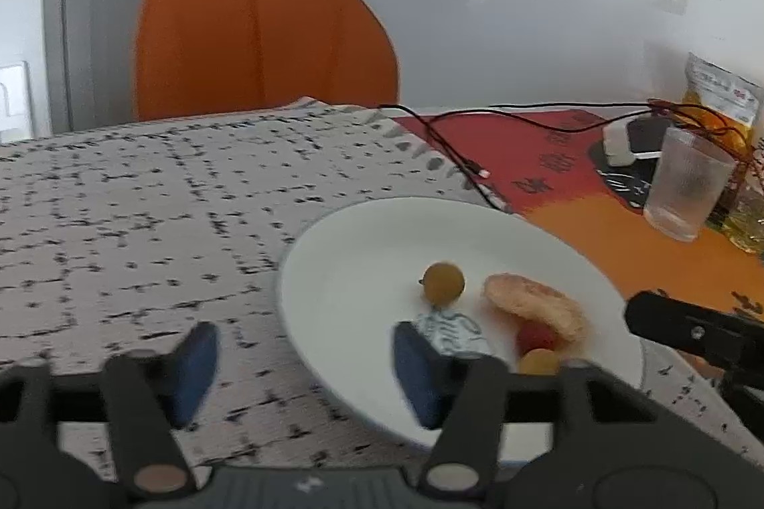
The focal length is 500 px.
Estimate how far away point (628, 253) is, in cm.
38.9
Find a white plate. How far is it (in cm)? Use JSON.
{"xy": [351, 273], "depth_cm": 29.4}
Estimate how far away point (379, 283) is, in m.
0.30
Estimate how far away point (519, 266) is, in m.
0.31
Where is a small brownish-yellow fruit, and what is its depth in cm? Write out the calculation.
Location: (444, 282)
Endpoints: (425, 296), (459, 270)
Apparent size = √((459 - 425)² + (296 - 270)²) = 43 px
Actual size ≈ 2.5 cm
Depth = focal length · actual size / apparent size = 500 · 2.5 / 43 = 29.1 cm
